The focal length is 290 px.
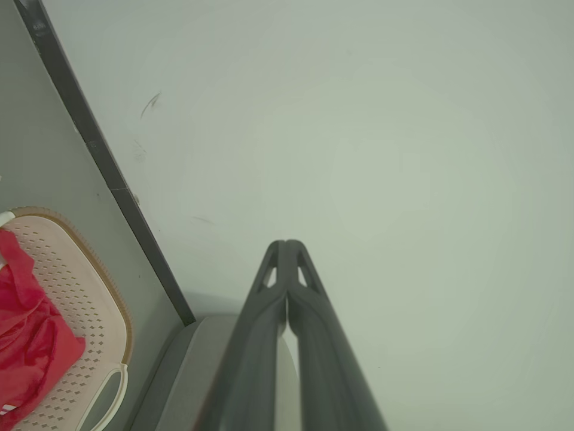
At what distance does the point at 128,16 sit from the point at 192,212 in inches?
14.72

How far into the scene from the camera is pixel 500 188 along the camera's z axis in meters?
0.51

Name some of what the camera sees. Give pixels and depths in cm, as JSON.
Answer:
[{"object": "basket", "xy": [87, 299], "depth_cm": 44.0}]

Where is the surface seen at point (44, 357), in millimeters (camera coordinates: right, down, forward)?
(-317, 186, 376)

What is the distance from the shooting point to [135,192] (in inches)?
25.31

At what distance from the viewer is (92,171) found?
0.59 meters

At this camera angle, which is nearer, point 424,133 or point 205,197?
point 424,133

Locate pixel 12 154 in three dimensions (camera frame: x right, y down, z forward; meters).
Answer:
(-0.426, -0.095, 0.438)

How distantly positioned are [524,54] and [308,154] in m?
0.35

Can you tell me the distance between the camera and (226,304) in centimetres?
83.1

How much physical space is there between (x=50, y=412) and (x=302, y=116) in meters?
0.57

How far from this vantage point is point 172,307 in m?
0.85

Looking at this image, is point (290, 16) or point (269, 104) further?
point (269, 104)

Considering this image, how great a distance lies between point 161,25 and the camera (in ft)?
1.45

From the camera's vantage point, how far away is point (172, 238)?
71.1cm

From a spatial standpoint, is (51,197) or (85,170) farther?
(85,170)

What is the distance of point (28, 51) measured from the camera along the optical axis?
0.47 m

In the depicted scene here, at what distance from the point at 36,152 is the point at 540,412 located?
1520 mm
